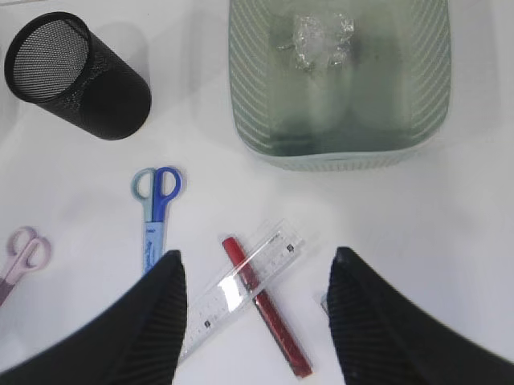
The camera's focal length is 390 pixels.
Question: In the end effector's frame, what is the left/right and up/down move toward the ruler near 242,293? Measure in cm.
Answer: 0.9 left and 15.7 down

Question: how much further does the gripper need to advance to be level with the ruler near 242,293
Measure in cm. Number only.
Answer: 16.7

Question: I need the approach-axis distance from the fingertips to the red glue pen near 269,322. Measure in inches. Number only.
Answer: 5.8

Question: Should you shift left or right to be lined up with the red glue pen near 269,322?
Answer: right

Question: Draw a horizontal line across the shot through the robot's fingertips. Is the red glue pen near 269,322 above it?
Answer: no

